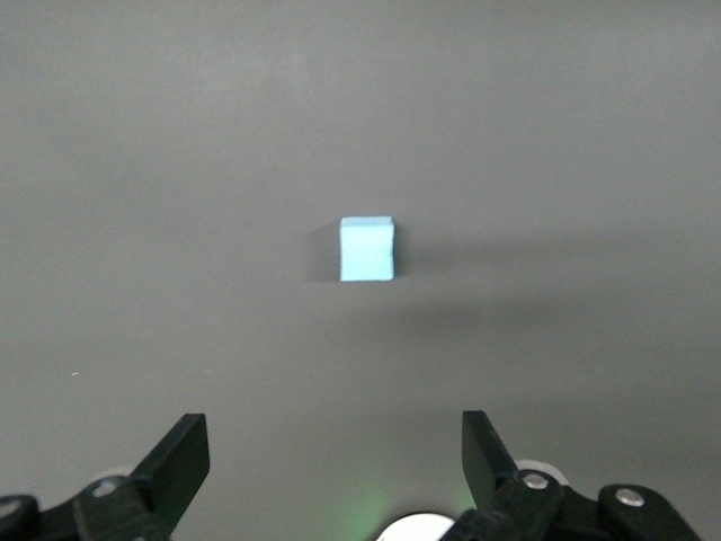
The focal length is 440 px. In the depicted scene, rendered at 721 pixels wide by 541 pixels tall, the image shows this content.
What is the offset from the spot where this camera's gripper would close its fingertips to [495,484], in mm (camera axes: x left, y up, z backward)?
(-45, 7, 50)

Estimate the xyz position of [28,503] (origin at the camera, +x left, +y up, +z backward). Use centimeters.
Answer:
(7.8, -5.3, -10.1)

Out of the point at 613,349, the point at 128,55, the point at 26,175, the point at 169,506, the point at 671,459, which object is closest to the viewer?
the point at 169,506

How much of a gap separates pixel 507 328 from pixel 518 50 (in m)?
0.334

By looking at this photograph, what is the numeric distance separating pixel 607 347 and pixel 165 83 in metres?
0.643

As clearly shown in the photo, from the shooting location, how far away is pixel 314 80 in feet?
1.608

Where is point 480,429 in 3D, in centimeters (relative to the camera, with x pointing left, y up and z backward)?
(-3.5, -4.7, -13.2)

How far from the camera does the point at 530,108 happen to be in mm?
497

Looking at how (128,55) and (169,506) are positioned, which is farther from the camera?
(128,55)

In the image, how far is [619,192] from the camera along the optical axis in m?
0.523

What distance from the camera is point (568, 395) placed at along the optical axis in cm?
60.4

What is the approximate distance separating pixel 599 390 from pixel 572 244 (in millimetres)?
218

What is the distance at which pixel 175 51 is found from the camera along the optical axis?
48.2 centimetres

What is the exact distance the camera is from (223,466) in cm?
64.2

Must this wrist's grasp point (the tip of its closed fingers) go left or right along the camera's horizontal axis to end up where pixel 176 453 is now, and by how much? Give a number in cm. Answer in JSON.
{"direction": "left", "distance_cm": 4.4}

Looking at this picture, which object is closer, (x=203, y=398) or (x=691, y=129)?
(x=691, y=129)

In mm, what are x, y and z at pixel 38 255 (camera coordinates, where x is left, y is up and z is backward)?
(413, 26, -550)

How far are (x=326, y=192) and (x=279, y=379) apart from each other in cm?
26.3

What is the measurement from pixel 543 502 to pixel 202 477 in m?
0.110

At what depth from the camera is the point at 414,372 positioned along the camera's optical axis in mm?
596

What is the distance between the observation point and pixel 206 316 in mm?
574

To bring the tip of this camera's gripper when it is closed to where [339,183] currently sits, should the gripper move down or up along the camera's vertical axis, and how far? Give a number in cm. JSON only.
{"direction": "up", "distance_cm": 17.3}

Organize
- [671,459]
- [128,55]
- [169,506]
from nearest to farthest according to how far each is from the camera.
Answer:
[169,506] < [128,55] < [671,459]

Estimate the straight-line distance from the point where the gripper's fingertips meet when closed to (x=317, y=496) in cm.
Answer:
56.6

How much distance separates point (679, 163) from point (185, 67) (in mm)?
585

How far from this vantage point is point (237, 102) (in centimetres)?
49.7

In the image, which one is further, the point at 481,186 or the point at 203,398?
the point at 203,398
